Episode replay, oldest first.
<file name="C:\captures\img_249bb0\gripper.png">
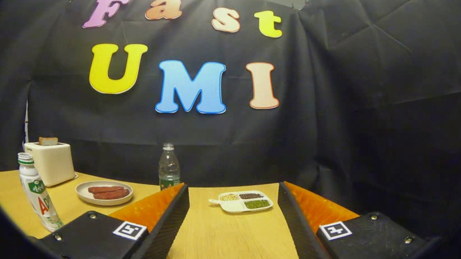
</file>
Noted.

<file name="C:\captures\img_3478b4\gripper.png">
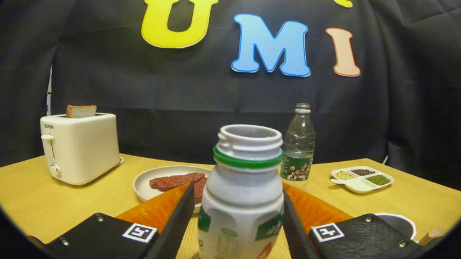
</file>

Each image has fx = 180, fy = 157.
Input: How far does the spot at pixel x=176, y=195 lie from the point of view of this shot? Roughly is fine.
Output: 130 mm
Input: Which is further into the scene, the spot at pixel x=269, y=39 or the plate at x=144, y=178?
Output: The spot at pixel x=269, y=39
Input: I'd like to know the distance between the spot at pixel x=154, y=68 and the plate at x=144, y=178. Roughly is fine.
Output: 478 mm
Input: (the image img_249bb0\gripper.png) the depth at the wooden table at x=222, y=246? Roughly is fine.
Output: 281 mm
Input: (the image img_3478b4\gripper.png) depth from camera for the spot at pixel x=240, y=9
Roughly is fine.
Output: 631 mm
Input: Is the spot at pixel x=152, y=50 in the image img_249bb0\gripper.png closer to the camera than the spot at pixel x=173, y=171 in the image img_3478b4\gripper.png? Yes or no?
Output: No
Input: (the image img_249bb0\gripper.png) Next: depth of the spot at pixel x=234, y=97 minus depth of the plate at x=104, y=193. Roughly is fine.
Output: 531 mm
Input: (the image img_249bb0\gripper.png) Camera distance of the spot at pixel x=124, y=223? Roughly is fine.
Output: 74 mm
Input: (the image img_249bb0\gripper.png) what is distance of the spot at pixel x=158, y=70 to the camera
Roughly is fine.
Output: 836 mm
